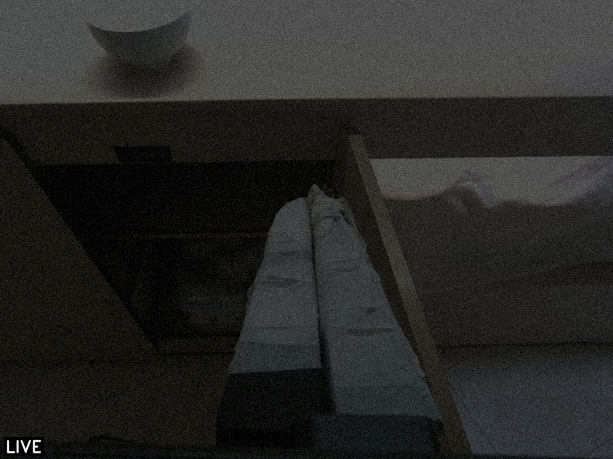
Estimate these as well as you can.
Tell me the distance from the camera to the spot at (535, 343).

129.9 centimeters

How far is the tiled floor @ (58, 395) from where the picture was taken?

110.0 centimeters

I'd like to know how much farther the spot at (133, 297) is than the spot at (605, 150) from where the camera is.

42.9 centimeters

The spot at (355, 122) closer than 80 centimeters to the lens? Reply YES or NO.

YES

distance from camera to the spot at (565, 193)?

80.6 centimeters

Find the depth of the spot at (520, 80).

47.6 centimeters

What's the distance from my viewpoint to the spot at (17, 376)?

111.8 centimeters

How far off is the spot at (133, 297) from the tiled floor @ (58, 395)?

42.3 centimeters

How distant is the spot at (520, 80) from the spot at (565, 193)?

42.5 centimeters

